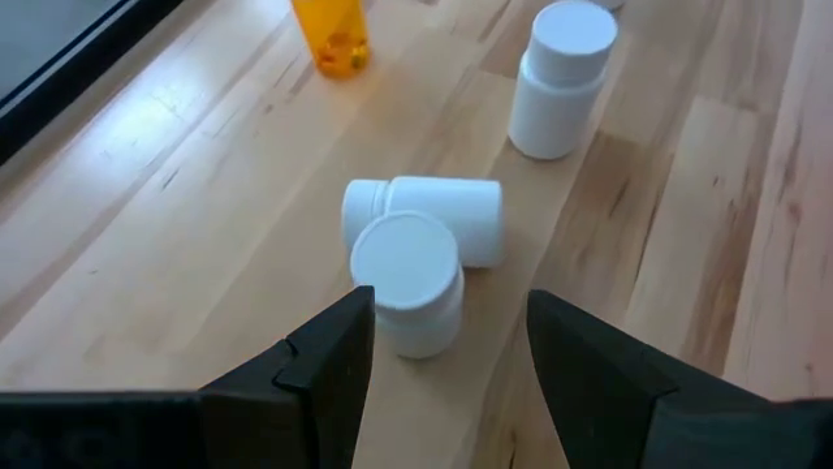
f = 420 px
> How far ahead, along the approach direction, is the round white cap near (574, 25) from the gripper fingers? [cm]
10.3 cm
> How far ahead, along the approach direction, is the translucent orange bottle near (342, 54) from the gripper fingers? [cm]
18.9 cm
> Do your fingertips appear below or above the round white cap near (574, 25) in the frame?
Below
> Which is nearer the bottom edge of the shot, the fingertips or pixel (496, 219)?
The fingertips
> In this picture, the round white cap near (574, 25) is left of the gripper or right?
Right
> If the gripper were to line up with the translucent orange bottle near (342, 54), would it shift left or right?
Left
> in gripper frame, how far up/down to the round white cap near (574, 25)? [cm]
8.0 cm up
